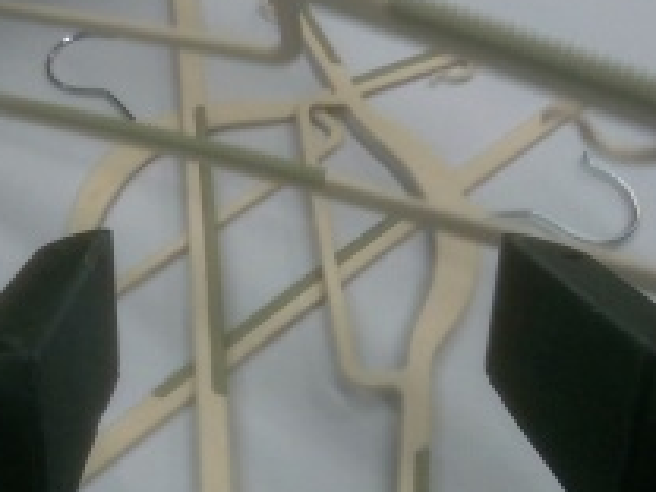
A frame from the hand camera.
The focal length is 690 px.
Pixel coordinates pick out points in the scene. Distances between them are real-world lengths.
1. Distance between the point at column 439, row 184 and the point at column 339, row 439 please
I get 13.2cm.
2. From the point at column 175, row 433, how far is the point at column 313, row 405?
Approximately 5.5cm.
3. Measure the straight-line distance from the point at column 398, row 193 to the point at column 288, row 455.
Close to 13.3cm.
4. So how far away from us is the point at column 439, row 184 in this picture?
Around 33.4cm.
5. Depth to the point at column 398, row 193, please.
33.0cm from the camera.
